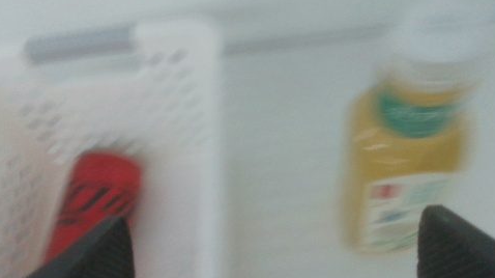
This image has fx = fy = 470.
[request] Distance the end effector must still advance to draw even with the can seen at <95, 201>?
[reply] 21.3 cm
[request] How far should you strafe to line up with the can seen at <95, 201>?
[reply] left: 12.9 cm
